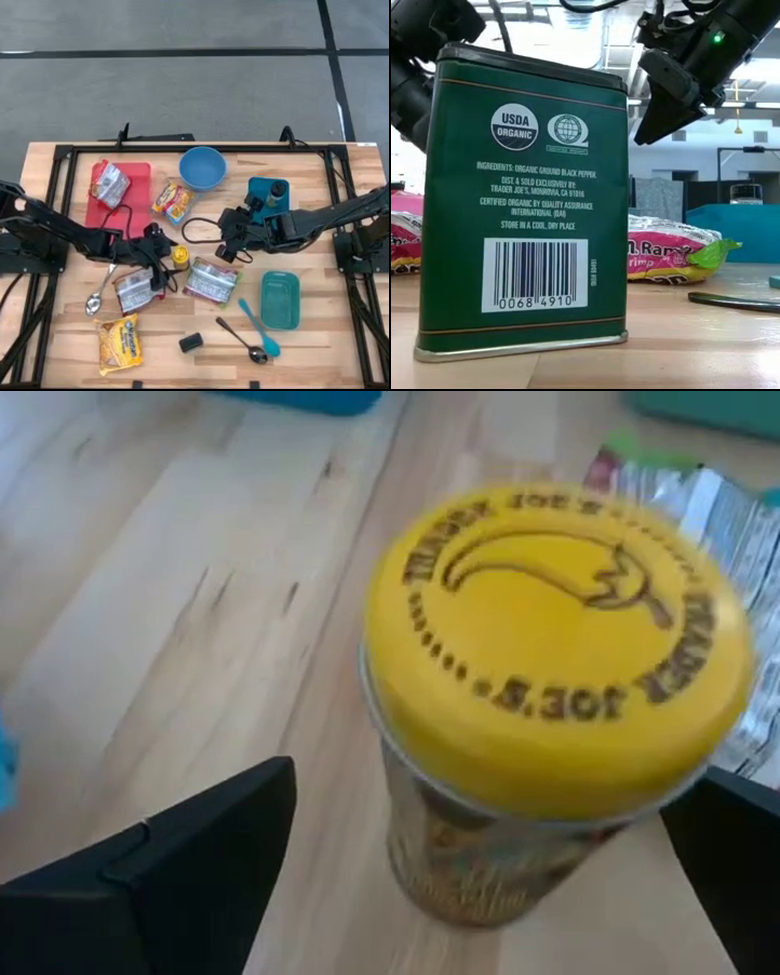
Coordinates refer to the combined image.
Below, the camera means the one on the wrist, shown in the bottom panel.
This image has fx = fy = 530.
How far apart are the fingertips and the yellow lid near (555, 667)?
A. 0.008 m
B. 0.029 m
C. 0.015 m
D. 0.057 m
D.
